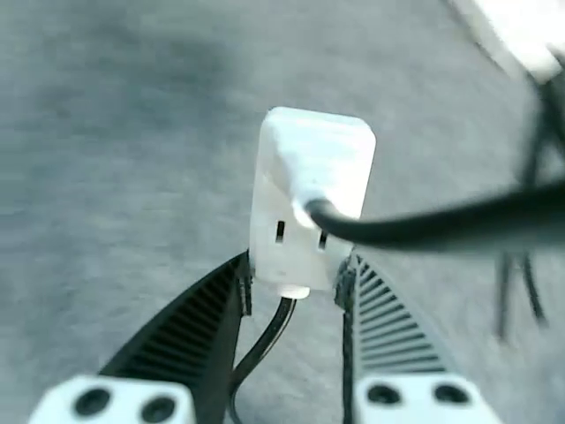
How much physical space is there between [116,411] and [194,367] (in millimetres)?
21

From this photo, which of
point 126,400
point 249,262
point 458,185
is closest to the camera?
point 126,400

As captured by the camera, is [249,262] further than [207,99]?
No

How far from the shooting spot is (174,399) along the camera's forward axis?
73 millimetres

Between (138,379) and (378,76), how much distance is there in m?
0.196

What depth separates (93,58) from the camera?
0.900ft

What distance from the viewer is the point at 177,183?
0.270 metres

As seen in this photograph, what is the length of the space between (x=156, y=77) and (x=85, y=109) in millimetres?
53

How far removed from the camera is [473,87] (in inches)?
8.26

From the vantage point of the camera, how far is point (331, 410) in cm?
24.2

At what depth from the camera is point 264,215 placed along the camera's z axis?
123 mm

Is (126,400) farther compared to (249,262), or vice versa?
(249,262)

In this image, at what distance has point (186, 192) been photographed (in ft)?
0.880

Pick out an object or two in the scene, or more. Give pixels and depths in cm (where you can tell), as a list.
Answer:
- black cable (441, 225)
- white outlet socket (298, 253): 12.7 cm

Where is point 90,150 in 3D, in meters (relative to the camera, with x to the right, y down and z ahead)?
(-0.131, -0.044, 0.273)

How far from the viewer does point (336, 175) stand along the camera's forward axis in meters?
0.109

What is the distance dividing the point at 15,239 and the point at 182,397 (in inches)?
9.50

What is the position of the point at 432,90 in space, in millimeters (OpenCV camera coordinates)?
(80, -67, 216)
